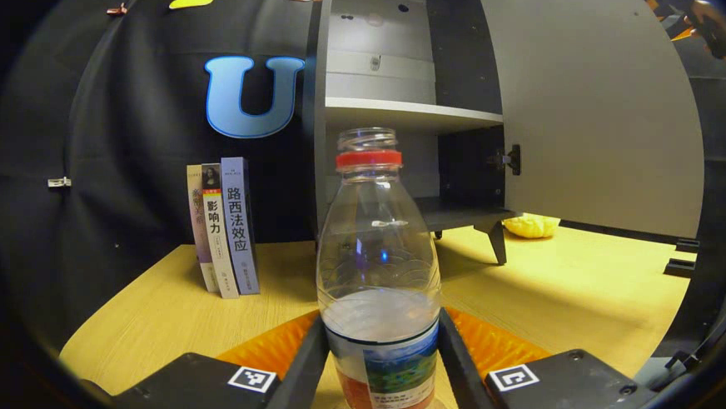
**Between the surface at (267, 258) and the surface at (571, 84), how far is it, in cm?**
73.5

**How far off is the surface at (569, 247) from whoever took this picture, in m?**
0.523

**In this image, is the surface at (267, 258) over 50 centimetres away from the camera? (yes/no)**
yes

